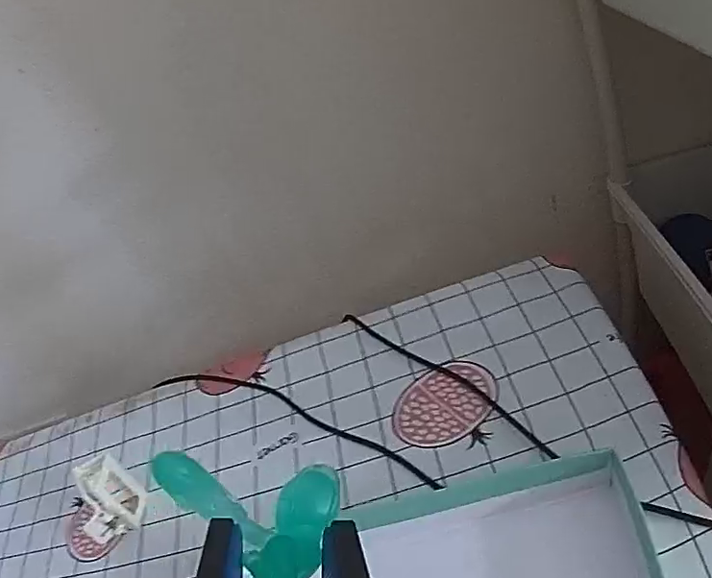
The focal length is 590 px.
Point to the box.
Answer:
(663,570)

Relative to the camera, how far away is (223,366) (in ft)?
1.528

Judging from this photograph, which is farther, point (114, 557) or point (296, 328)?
point (296, 328)

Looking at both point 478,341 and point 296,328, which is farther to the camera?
point 296,328

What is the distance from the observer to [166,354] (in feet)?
1.827

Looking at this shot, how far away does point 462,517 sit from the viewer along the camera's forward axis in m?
0.288

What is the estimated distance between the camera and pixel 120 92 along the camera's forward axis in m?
0.408

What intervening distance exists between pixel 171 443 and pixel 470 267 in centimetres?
30.2

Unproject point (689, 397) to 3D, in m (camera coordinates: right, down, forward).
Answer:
(0.302, 0.084, 0.463)

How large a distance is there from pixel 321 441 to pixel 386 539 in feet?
0.320

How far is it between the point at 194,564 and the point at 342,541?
0.894ft

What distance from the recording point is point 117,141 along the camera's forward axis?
431 millimetres

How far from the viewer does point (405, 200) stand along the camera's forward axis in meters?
0.493

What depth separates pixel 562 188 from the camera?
494 mm

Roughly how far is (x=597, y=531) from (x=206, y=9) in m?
0.408

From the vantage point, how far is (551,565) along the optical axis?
25.7cm

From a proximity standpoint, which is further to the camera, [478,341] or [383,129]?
[383,129]

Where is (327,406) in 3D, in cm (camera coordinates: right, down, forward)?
(-1.9, 8.0, 39.6)
